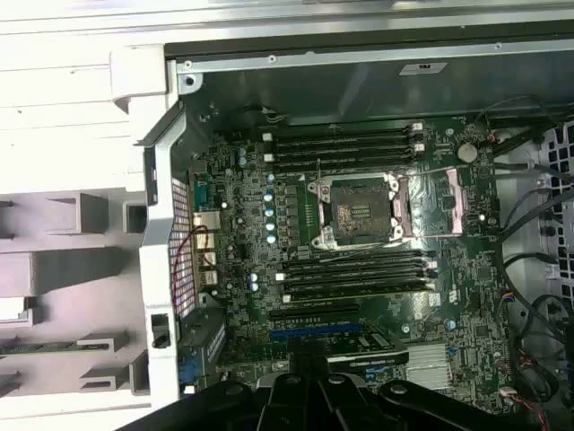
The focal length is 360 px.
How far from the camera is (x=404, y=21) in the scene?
39.2 centimetres

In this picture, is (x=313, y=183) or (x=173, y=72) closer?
(x=173, y=72)

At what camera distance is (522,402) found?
34.4 cm

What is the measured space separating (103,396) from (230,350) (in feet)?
0.507

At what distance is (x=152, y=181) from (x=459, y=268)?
11.96 inches

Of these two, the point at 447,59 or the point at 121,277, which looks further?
the point at 121,277

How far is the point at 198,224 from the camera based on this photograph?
327 mm

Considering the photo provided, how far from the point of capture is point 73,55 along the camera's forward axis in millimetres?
378

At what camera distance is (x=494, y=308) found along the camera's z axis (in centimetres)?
35.9

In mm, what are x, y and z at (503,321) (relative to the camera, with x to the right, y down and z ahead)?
(222, 103, 358)

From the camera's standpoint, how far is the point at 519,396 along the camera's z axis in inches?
13.79

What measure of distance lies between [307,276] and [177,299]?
13.6cm

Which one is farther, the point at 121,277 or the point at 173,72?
the point at 121,277

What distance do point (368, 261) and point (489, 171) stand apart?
158mm

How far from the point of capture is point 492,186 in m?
0.364

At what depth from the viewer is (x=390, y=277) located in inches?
14.01

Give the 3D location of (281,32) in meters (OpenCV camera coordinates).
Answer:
(-0.005, -0.205, 0.385)

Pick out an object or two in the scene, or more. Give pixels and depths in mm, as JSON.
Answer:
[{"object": "dark square socket", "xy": [359, 211], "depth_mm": 358}]
